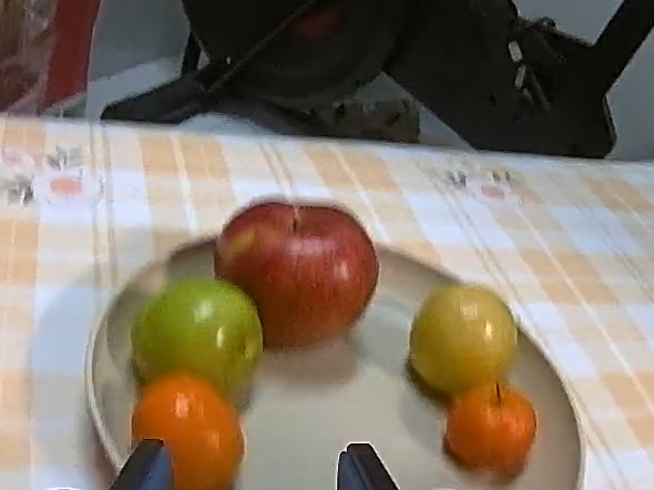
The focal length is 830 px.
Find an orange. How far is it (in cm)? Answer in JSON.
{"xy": [184, 412], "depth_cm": 27.1}
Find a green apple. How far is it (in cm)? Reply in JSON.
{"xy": [202, 327], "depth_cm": 29.6}
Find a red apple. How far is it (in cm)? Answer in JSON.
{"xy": [307, 262], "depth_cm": 32.0}
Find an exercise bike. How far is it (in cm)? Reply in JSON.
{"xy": [307, 2], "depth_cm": 136.8}
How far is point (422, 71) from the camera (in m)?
1.345
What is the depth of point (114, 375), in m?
0.302
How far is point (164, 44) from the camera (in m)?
1.717
